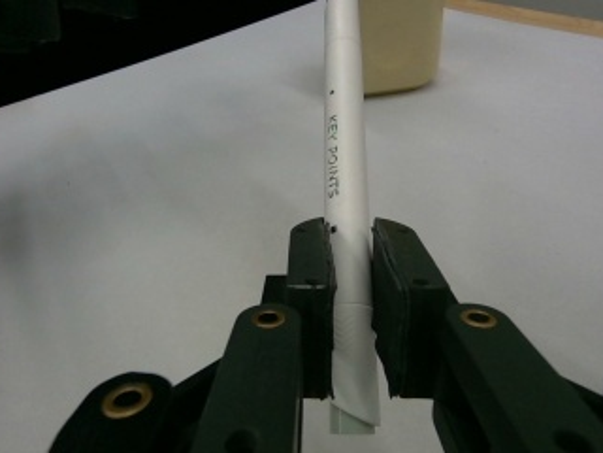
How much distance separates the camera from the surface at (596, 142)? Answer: Maybe 24.3 cm.
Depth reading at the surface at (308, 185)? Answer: That's 25.8 cm.
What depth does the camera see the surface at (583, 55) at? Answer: Looks like 32.6 cm.
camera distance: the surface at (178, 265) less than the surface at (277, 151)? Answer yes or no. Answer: Yes
